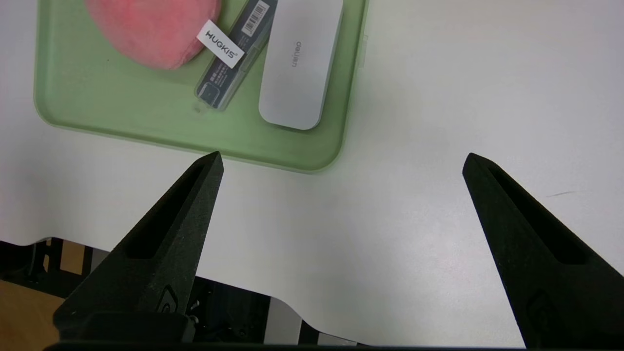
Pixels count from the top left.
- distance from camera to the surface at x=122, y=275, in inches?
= 2.7
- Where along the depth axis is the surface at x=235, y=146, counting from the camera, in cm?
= 34.0
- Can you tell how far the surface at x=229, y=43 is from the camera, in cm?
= 30.1
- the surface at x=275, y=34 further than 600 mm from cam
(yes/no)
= No.
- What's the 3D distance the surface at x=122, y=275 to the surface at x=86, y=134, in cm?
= 39.8
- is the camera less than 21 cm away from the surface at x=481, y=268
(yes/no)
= No.
